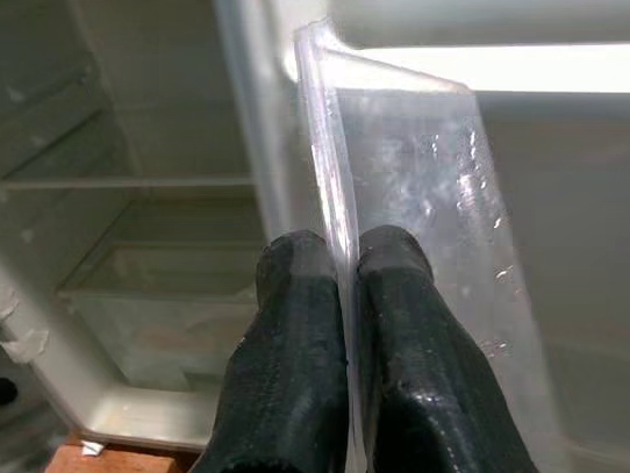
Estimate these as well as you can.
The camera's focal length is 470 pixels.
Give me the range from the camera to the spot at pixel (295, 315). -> Approximately 7 centimeters.
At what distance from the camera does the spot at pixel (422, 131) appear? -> Approximately 13 centimeters.
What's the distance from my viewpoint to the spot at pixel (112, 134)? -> Approximately 74 centimeters.
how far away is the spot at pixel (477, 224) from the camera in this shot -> Approximately 13 centimeters.
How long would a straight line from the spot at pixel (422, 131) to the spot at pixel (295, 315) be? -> Approximately 8 centimeters.
